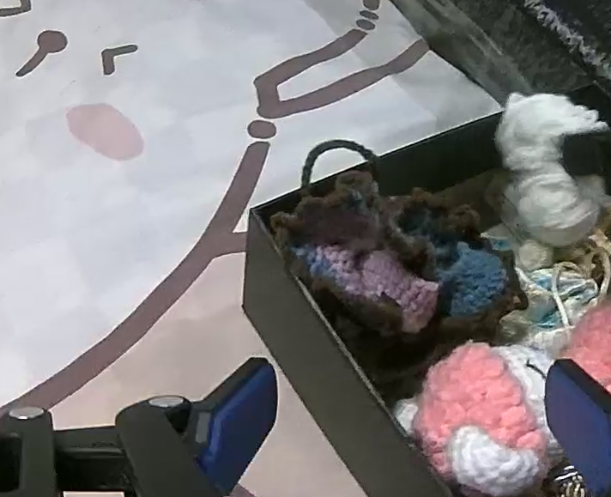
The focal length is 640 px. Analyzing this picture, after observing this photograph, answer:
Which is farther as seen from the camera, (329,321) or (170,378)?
(170,378)

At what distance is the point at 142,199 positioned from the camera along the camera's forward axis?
0.986ft

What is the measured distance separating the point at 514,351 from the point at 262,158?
0.559 ft

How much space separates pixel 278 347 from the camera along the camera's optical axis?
0.253m

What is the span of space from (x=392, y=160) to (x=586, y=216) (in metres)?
0.090

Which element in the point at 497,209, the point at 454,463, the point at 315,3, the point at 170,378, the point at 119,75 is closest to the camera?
the point at 454,463

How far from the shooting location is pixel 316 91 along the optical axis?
354 millimetres

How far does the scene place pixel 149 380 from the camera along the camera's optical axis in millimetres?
254

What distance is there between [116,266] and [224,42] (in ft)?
0.519

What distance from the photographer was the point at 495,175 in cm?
31.6

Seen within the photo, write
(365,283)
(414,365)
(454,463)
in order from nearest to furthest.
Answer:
(454,463) → (365,283) → (414,365)

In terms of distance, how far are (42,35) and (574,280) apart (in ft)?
1.062

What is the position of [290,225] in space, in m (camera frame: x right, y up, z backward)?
(-0.005, 0.007, -0.209)

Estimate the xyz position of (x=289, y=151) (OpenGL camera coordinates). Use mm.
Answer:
(-9, 50, -328)

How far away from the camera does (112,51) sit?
350 millimetres

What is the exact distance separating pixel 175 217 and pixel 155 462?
220 millimetres

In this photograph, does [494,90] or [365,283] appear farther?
[494,90]

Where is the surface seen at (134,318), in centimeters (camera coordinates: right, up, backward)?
(-7.4, -3.0, -26.8)

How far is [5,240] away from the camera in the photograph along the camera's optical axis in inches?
10.98

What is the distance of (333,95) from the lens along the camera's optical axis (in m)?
0.354

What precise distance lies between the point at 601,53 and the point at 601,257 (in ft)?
0.378

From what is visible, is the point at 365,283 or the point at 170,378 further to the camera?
the point at 170,378

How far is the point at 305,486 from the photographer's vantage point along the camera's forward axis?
23.7cm
